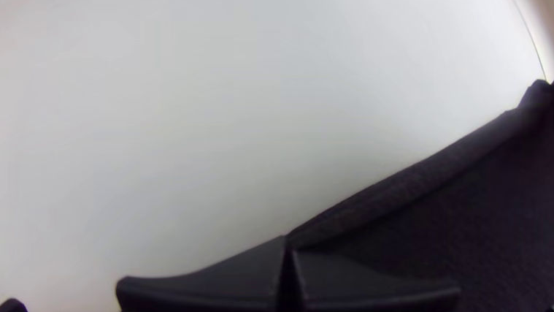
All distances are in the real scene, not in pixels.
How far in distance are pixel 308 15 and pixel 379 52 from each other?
0.292 ft

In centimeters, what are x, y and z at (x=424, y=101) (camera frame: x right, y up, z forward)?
(17.2, 6.7, 25.6)

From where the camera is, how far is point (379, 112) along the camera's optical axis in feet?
0.814

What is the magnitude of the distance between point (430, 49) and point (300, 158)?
0.743 feet

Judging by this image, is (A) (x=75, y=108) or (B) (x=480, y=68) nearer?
(A) (x=75, y=108)

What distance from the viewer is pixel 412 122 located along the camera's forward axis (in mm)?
252

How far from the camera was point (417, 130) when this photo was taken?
0.253 meters

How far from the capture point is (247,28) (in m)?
0.234

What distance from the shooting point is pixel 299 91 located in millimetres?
239

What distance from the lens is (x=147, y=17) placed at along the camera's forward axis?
0.222m

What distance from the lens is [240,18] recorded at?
0.233 metres

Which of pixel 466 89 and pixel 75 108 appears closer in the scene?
pixel 75 108

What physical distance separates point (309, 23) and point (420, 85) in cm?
14.7

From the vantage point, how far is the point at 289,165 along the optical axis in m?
0.236

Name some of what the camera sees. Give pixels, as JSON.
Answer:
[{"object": "t-shirt", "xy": [420, 186]}]

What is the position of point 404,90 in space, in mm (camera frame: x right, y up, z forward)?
(143, 76, 253)

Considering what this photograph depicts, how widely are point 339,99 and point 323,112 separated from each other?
2.2 centimetres
